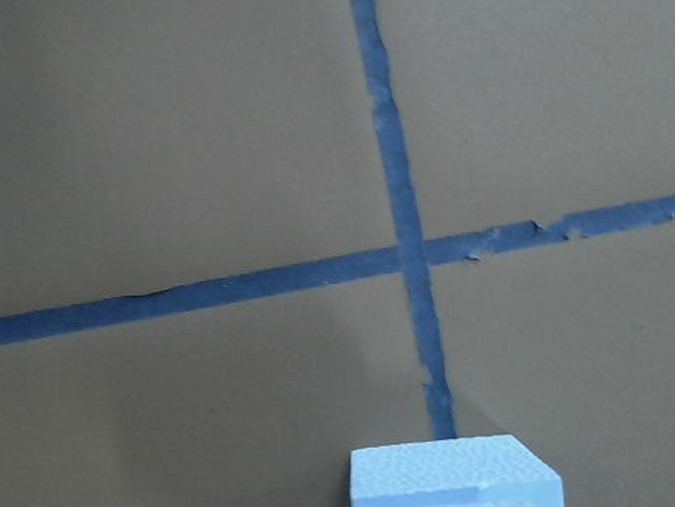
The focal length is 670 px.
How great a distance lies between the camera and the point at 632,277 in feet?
0.807

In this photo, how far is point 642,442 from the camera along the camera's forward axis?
0.243 m

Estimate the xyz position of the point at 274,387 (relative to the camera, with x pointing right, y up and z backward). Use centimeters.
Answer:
(-2.3, -4.9, -24.4)

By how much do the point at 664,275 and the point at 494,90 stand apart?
0.094 m

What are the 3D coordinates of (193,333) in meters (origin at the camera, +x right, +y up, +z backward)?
(-0.052, -0.029, -0.245)

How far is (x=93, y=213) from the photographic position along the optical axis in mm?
248

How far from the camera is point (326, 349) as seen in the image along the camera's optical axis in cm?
24.5

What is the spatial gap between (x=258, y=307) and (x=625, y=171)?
0.145 m

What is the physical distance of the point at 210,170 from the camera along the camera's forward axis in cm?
24.8

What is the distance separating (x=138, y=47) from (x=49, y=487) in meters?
0.160

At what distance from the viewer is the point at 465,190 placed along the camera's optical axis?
0.248 metres

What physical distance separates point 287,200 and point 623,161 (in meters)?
0.126

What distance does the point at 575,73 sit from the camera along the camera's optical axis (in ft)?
0.820

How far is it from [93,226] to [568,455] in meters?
0.192

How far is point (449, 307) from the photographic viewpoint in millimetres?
246

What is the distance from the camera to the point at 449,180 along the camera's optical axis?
0.814 ft

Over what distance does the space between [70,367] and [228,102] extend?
0.110 meters

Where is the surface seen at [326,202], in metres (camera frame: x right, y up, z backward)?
(-0.004, 0.019, -0.248)
